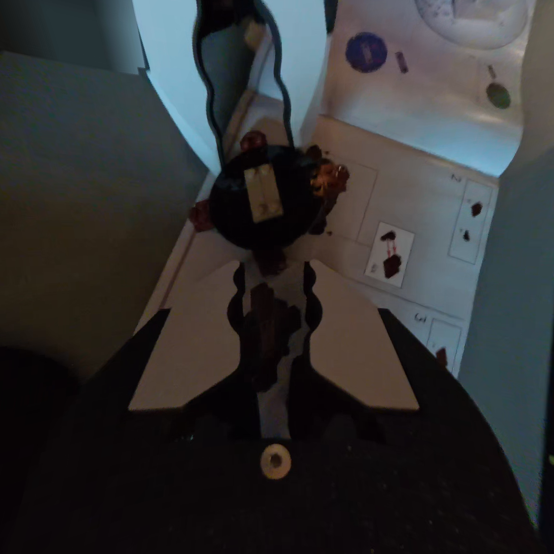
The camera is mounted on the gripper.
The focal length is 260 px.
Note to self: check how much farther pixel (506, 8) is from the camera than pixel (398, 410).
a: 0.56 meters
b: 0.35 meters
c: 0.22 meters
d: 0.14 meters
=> d
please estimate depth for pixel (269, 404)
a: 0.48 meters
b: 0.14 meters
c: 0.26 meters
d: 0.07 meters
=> b
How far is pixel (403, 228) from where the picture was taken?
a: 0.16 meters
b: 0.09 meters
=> a
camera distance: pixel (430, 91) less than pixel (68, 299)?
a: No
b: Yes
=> a
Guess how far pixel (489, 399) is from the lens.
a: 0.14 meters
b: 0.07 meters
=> a
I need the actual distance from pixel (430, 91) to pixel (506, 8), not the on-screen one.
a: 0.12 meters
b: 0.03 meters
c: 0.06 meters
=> a
